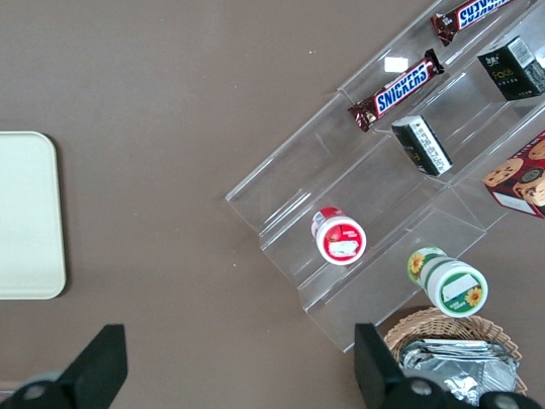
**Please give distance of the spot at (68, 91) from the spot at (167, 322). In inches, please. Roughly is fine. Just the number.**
15

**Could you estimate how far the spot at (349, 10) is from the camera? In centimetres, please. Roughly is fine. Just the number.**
57

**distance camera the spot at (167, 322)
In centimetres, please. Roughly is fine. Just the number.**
66

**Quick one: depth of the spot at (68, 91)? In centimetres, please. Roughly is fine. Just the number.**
59

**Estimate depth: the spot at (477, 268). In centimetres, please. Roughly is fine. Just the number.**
63

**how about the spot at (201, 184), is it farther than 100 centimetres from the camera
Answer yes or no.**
no

